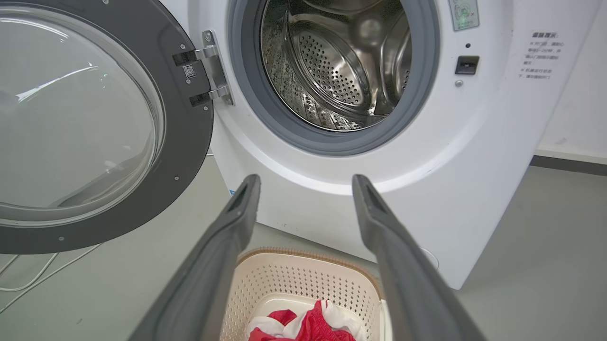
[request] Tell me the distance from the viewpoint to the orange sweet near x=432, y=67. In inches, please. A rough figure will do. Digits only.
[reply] No orange sweet visible
[request] Estimate the camera's range to the steel drum near x=332, y=71. In inches, please. A rough figure will do. Digits only.
[reply] 30
[request] between the point at x=317, y=152 and the point at x=245, y=232 which is further from camera
[reply] point at x=317, y=152
[request] Is a door in the frame? (yes/no)
[reply] Yes
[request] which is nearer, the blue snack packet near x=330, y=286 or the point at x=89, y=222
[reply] Not in this picture
